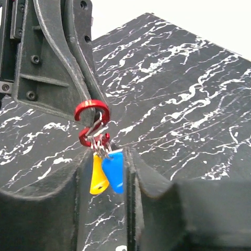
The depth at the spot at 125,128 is 453 millimetres.
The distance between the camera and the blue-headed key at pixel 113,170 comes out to 166 millimetres.
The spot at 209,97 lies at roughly 469 millimetres from the camera.
